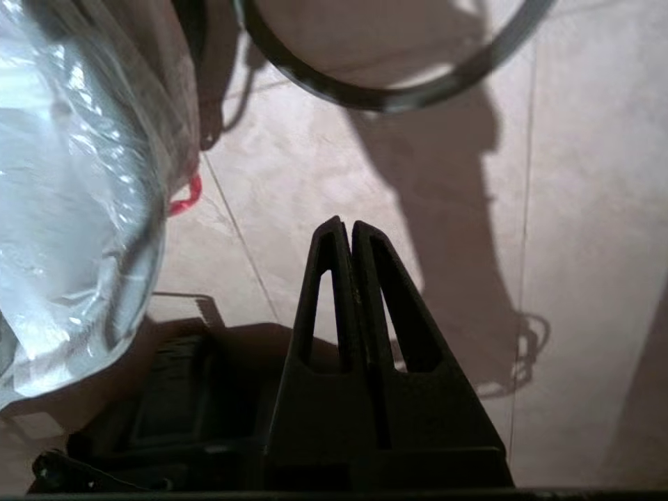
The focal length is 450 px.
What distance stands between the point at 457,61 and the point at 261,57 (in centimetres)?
16.9

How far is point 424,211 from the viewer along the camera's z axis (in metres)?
0.487

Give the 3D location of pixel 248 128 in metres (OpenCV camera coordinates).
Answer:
(-0.082, -0.116, 0.424)

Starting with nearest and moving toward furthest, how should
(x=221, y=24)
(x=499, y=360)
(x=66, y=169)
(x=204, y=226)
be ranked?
(x=66, y=169), (x=221, y=24), (x=204, y=226), (x=499, y=360)

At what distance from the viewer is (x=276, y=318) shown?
580mm

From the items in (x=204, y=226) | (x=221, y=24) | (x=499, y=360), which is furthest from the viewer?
(x=499, y=360)

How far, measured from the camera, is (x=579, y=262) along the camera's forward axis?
20.93 inches

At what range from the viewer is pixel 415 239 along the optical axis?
508mm

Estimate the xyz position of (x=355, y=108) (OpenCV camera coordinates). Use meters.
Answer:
(0.018, -0.128, 0.406)

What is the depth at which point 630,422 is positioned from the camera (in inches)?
29.18

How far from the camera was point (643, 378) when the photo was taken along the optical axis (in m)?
0.670

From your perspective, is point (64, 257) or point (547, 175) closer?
point (64, 257)

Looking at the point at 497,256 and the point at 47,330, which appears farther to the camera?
the point at 497,256

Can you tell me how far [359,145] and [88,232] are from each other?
0.978 ft

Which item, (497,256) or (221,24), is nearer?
(221,24)

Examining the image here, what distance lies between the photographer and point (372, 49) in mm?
386

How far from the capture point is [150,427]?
18.74 inches

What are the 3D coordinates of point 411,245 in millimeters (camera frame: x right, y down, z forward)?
(87, -5, 514)

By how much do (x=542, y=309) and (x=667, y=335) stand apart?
0.188 meters

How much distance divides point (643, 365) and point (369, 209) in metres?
0.485

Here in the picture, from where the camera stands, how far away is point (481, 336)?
23.92 inches

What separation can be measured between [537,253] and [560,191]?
0.081 metres

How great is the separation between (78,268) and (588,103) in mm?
438
